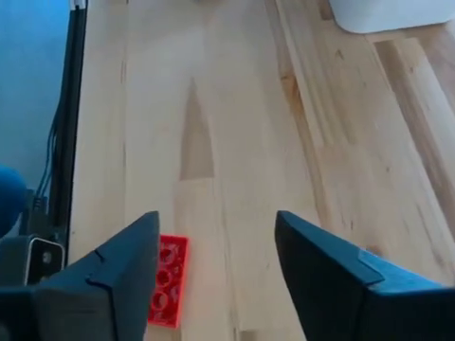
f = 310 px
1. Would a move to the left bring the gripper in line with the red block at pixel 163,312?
Yes.
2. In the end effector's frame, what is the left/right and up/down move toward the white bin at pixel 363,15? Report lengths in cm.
Right: 15.8 cm, up: 9.4 cm.
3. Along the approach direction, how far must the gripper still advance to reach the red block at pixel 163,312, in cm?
7.5 cm.
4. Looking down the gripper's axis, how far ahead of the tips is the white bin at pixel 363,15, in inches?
9.5 in.
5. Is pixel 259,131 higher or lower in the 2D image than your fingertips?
Higher.
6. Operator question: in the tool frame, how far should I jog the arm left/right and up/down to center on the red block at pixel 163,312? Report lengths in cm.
Left: 3.2 cm, down: 11.6 cm.
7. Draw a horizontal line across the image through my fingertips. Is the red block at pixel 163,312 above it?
No.
